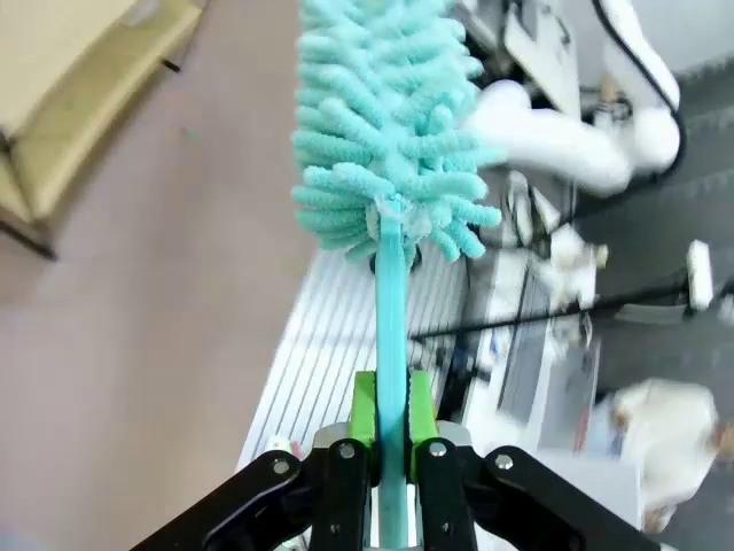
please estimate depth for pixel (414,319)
104.0 cm.
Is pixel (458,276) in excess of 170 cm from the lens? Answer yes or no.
No.
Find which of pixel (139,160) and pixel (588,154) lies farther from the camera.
Pixel (588,154).
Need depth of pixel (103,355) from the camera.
50.4 cm.
